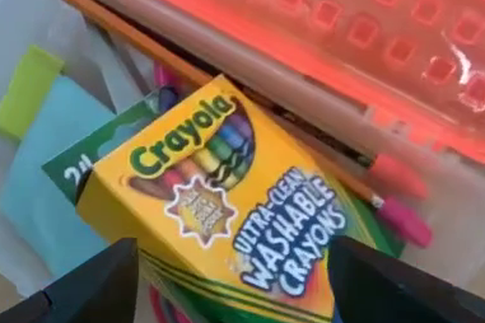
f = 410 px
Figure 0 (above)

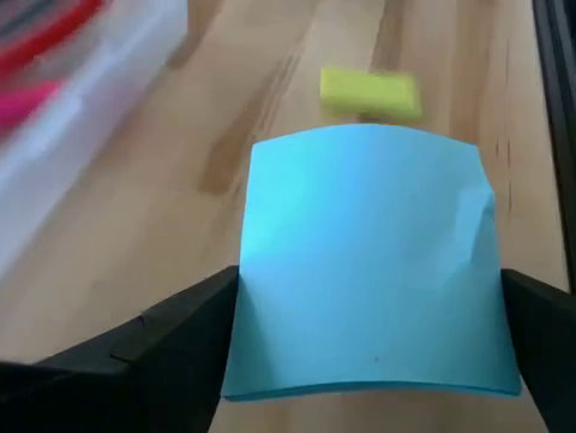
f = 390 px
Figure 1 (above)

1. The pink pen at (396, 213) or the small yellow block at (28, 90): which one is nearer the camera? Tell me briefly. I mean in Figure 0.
Looks like the pink pen.
